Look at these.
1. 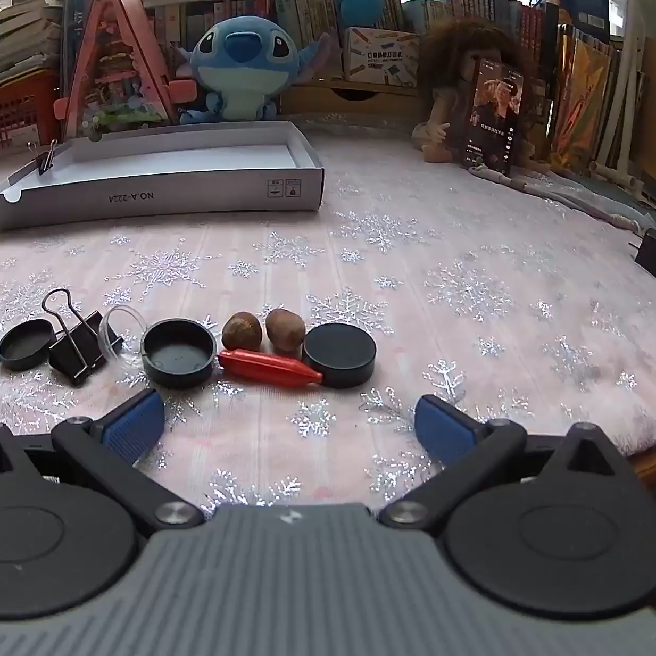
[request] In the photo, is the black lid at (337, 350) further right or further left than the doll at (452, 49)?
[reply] Left
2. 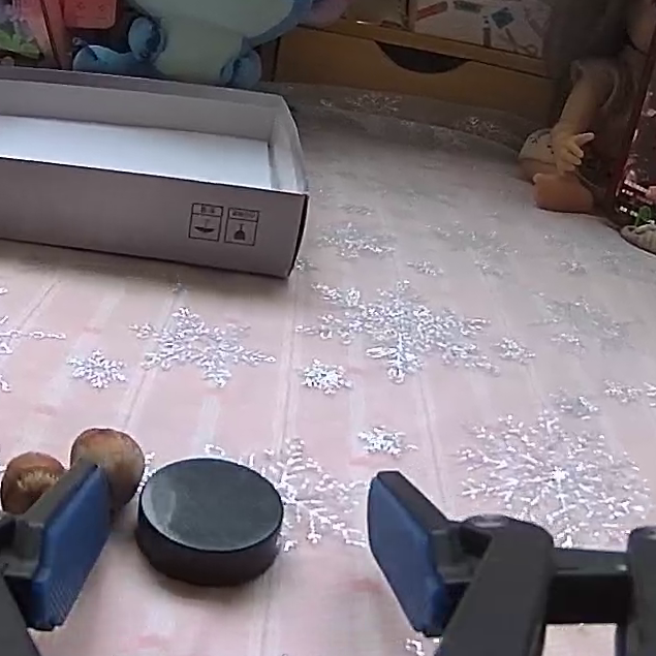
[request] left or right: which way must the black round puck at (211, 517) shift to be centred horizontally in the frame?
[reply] Right
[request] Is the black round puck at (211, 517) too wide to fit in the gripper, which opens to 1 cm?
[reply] Yes
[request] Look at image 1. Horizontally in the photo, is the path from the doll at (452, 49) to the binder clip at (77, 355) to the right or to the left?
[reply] Left
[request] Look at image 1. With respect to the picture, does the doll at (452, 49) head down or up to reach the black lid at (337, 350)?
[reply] Down
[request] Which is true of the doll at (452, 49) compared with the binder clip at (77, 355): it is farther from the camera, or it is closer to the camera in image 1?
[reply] Farther
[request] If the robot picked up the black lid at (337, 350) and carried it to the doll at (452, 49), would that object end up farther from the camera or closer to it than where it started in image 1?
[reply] Farther
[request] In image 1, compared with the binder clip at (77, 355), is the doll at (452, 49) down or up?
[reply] Up
